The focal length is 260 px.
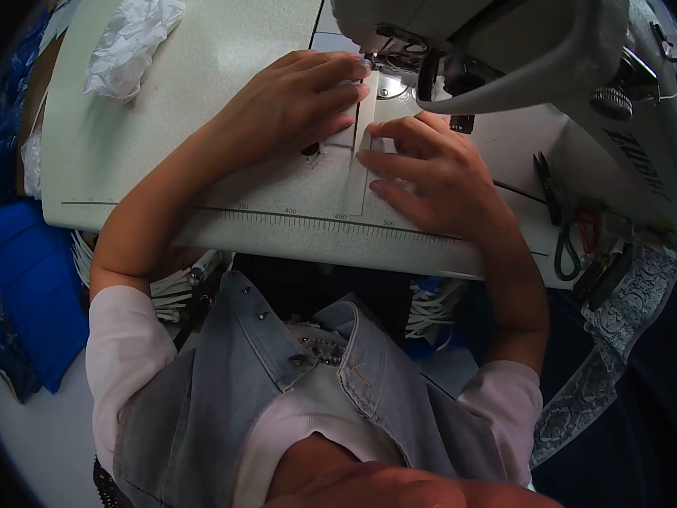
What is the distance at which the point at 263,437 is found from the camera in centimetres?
17.0

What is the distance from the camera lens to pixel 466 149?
0.601 ft

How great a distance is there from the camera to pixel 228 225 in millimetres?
259

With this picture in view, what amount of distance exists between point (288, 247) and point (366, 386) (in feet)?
0.527

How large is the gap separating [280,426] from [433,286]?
0.672m

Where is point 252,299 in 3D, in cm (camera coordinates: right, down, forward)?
(-12.3, 6.4, 35.2)

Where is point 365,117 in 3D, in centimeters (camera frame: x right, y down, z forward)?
(2.3, -12.7, 21.7)

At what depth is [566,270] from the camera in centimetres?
28.3

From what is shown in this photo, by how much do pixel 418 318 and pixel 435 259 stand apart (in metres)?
0.634

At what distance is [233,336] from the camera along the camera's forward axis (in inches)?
10.95

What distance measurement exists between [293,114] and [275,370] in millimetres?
217

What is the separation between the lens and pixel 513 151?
22.6 centimetres

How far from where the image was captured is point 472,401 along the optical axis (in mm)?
219

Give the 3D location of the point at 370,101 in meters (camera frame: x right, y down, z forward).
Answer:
(0.028, -0.141, 0.210)

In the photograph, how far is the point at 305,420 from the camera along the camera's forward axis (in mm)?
210

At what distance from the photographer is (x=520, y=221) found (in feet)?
0.857
